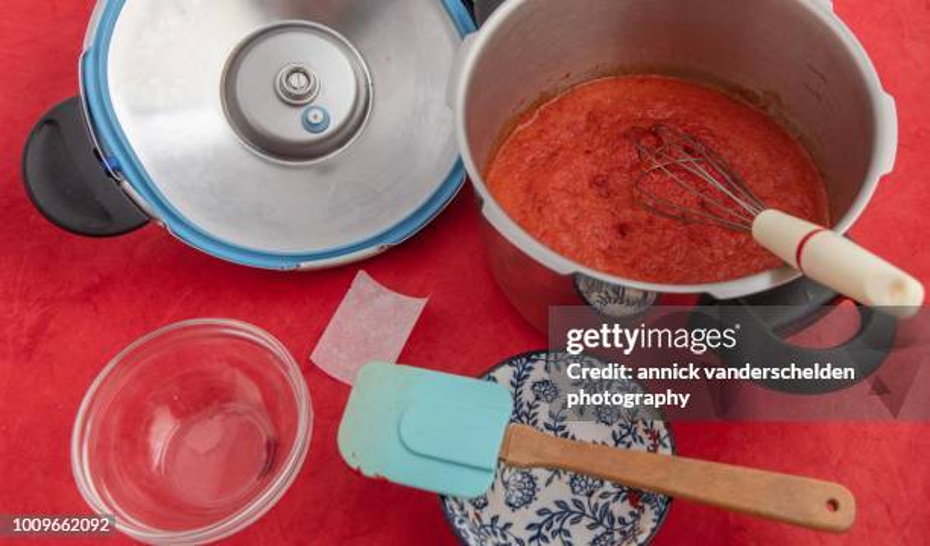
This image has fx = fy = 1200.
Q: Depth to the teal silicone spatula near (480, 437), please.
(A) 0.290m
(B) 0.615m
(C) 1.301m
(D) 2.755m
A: B
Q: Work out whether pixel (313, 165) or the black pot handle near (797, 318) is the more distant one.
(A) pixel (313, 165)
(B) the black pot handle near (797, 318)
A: A
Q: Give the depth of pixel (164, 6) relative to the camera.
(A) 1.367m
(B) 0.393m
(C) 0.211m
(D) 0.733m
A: D
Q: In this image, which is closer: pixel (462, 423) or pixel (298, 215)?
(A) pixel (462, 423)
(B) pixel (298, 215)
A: A
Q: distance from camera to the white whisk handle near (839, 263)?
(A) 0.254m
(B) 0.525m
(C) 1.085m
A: B
